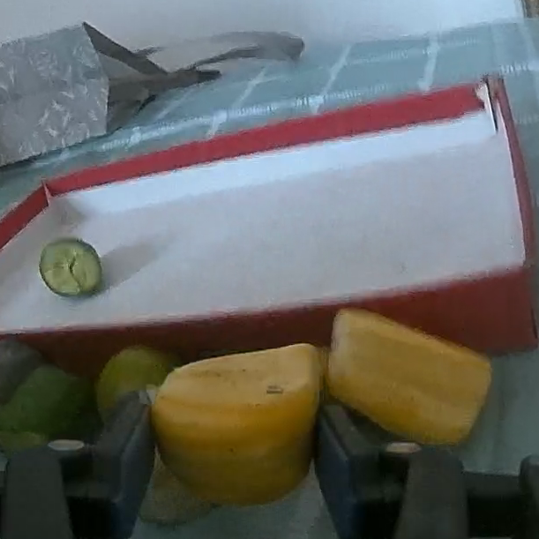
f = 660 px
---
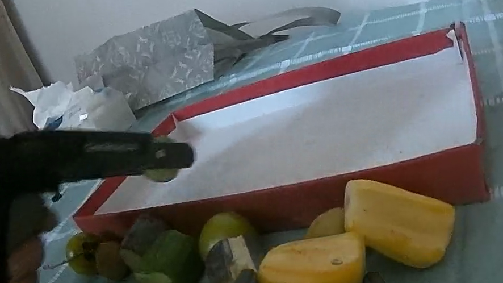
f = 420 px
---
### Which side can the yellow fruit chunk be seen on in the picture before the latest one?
right

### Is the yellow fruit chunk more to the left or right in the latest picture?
right

